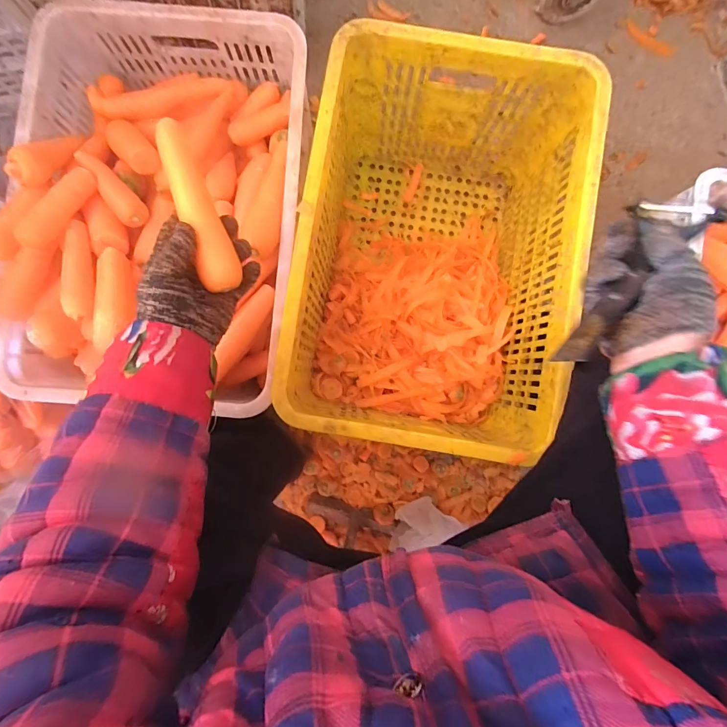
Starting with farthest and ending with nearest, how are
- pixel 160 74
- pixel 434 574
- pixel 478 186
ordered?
1. pixel 478 186
2. pixel 160 74
3. pixel 434 574

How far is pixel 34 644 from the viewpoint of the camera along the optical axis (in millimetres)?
185

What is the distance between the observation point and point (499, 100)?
0.58 meters

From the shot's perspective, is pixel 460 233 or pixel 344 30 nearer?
pixel 344 30

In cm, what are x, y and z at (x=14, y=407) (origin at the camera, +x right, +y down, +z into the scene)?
(-47.4, 5.9, 51.5)

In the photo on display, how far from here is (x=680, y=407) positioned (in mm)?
262

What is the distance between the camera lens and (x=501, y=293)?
0.68 m

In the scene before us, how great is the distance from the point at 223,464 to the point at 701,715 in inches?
19.76

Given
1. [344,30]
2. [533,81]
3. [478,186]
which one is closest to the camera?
[344,30]

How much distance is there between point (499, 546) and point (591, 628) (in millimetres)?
175

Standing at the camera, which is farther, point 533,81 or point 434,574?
point 533,81

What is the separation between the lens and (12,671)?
173 mm

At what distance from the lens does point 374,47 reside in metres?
0.50

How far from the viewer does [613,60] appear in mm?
810

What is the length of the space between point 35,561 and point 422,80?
67.8 centimetres

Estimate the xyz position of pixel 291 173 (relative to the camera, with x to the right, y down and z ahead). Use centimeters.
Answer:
(-9.2, -24.4, 48.4)

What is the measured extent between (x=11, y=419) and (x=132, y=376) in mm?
387

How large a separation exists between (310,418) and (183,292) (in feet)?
0.71

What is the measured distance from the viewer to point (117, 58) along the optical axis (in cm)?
55.3

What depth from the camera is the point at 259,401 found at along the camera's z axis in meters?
0.48

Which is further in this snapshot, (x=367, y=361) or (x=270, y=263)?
(x=367, y=361)

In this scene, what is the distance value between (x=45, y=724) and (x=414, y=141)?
803 mm

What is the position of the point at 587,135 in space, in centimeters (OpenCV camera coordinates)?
(28.8, -29.4, 49.1)
